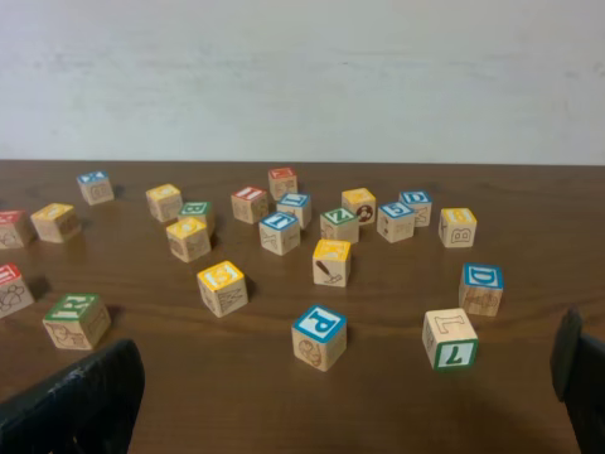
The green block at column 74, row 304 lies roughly 11.9 in from the fingertips.
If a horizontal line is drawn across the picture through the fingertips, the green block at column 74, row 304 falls above it.
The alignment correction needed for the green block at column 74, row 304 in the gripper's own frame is 8.2 in left and 4.5 in down.
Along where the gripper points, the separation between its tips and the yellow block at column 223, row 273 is 8.8 in.
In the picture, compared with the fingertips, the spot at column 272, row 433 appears lower.
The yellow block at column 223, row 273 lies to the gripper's left.
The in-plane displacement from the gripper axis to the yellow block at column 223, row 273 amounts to 4.1 in left and 4.3 in down.
